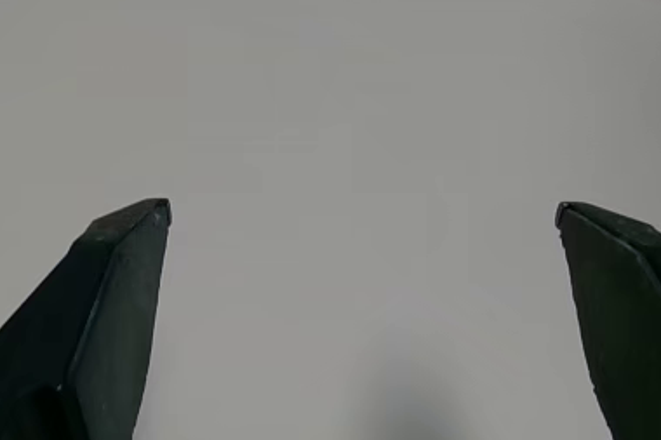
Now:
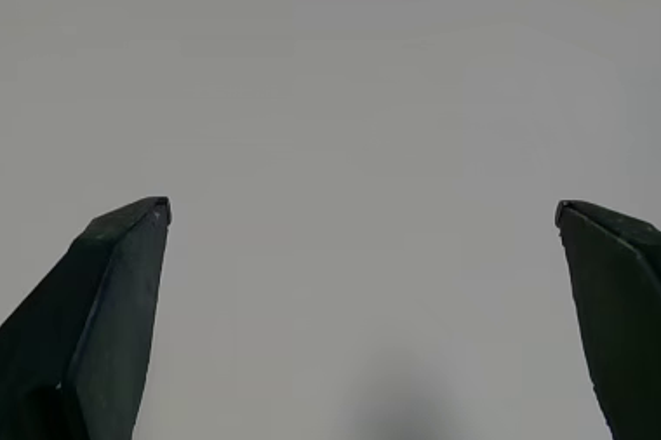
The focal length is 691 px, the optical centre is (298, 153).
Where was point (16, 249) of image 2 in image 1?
out of view
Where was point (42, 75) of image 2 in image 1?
out of view
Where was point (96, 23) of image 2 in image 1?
out of view
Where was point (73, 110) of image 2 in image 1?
out of view
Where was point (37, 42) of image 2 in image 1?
out of view
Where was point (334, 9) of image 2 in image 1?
out of view
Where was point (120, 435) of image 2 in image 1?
on the gripper
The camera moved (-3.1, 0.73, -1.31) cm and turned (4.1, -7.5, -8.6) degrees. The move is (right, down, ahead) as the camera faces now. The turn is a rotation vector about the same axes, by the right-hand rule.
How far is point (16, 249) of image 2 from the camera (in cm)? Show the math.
In image 1: out of view, so can't triangulate
Estimated depth ≈ 24.2 cm
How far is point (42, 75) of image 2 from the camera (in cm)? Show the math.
In image 1: out of view, so can't triangulate
Estimated depth ≈ 33.0 cm
